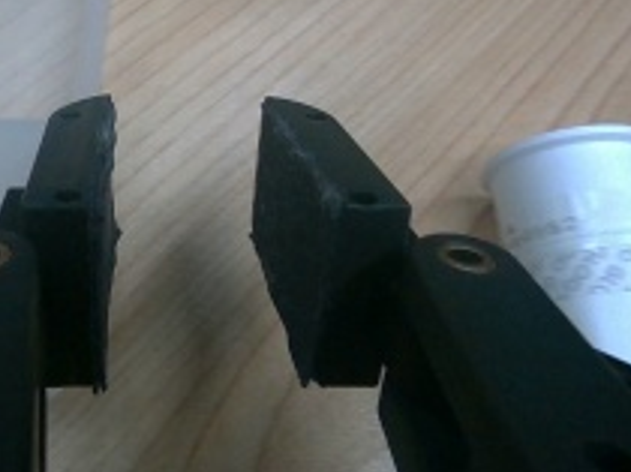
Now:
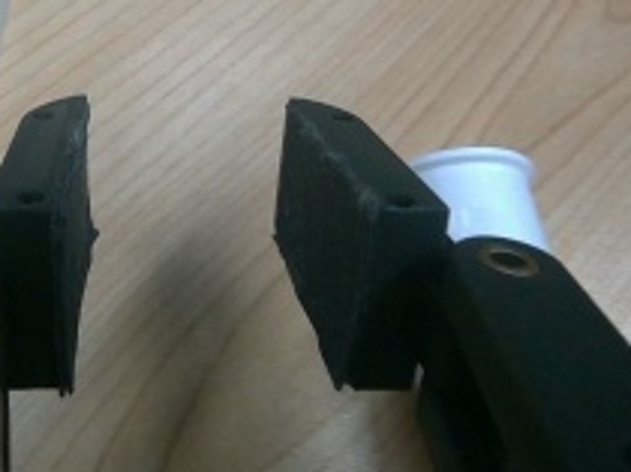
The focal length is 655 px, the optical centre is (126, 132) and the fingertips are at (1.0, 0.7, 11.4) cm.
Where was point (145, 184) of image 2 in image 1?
[235, 162]
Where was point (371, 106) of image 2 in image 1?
[470, 85]
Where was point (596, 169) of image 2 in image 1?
out of view
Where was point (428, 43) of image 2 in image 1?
[531, 18]
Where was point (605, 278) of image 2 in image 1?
out of view
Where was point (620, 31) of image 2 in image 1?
out of view
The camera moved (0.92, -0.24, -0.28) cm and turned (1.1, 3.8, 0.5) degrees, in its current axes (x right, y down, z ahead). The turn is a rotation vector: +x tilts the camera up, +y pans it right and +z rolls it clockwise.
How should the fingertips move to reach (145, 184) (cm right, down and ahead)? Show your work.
Match in image 1: (235, 162)
Lens distortion: small
With the camera's turn undone = (235, 162) rotated by (-1.1, -3.8, -0.5) degrees = (191, 174)
Shift in x = 191 - 145 = 46 px
Pixels from centre = 191 - 126 = 65 px
Depth = (focal length × move right - pixels from centre × move ahead) / shift = (655 × 0.92 - 65 × (-0.28)) / 46 = (602.6 - (-18.2)) / 46 = 620.8 / 46 = 13.5 cm
Right of the camera = (x - centre x) × depth / focal length = (145 - 126) × 13.5 / 655 = 0.4 cm
Down from the camera = (y - centre y) × depth / focal length = (184 - 132) × 13.5 / 655 = 1.1 cm
Offset = (right, down, depth) - fingertips = (0.4, 1.1, 13.5) - (1.0, 0.7, 11.4) = (-0.6, 0.4, 2.1) cm
Would closing now pinch that exact spot? no
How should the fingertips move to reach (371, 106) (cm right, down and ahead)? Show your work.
Match in image 1: (470, 85)
Lens distortion: small
With the camera's turn undone = (470, 85) rotated by (-1.1, -3.8, -0.5) degrees = (416, 96)
Shift in x = 416 - 371 = 45 px
Pixels from centre = 416 - 126 = 290 px
Depth = (focal length × move right - pixels from centre × move ahead) / shift = (655 × 0.92 - 290 × (-0.28)) / 45 = (602.6 - (-81.2)) / 45 = 683.8 / 45 = 15.2 cm
Right of the camera = (x - centre x) × depth / focal length = (371 - 126) × 15.2 / 655 = 5.7 cm
Down from the camera = (y - centre y) × depth / focal length = (106 - 132) × 15.2 / 655 = -0.6 cm
Offset = (right, down, depth) - fingertips = (5.7, -0.6, 15.2) - (1.0, 0.7, 11.4) = (4.7, -1.3, 3.8) cm
Would closing now pinch that exact spot? no
